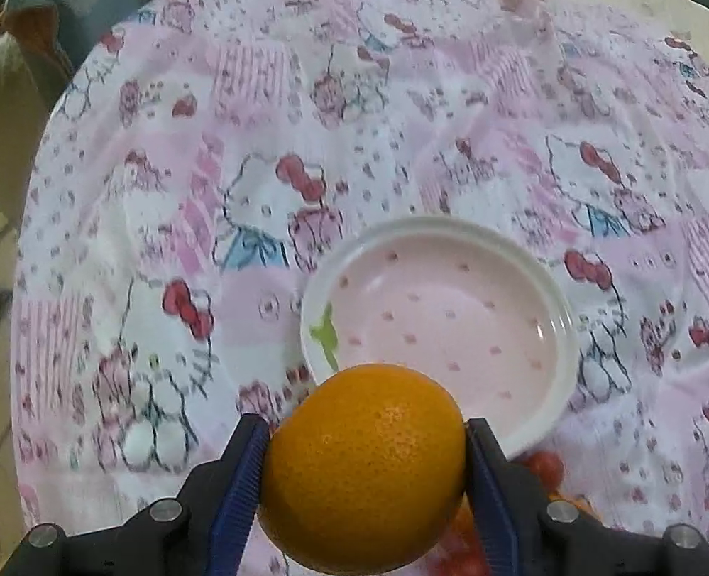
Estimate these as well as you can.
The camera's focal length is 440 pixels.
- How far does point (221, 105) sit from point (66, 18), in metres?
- 0.204 m.
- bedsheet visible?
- Yes.
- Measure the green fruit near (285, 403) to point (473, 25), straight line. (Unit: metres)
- Green fruit not found.
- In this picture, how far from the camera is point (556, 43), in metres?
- 0.482 m.
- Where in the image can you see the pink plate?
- (441, 329)
